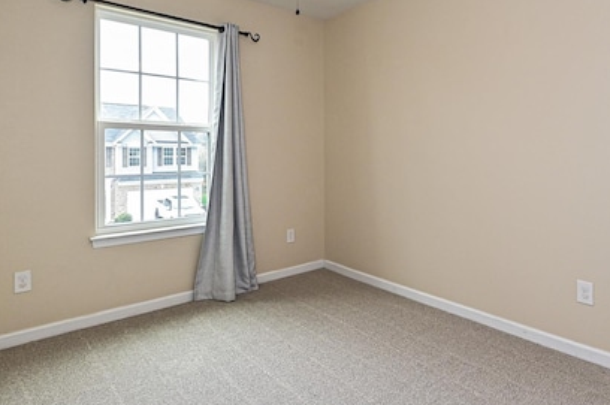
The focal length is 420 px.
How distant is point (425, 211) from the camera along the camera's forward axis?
318 centimetres

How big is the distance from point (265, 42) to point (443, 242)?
7.54 ft

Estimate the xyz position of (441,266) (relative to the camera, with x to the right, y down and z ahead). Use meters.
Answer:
(1.03, 0.47, 3.07)

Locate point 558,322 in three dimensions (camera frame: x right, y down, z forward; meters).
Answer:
(1.52, 0.71, 2.41)

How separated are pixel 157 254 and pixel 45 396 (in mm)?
1226

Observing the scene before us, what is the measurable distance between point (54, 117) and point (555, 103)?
10.2ft

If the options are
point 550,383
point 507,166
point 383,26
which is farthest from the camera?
point 383,26

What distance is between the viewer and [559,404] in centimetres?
191

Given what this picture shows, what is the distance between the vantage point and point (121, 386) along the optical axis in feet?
7.44

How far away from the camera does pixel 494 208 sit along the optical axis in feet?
8.83

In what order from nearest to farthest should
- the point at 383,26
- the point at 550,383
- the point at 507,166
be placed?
the point at 550,383, the point at 507,166, the point at 383,26

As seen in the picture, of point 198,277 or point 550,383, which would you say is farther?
point 198,277

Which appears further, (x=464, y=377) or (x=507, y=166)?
(x=507, y=166)

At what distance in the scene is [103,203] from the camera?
3048 mm

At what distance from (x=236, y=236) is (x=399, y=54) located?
200cm

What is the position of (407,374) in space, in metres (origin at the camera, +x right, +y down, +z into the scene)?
(0.56, 0.91, 2.25)

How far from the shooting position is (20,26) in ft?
8.64

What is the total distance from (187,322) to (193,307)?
276 millimetres

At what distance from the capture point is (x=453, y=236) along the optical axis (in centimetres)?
298

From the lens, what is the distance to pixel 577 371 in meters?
2.18

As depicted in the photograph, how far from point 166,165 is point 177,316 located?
1.12 m

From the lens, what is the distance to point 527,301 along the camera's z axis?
8.39ft

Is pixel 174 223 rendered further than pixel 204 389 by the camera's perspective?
Yes
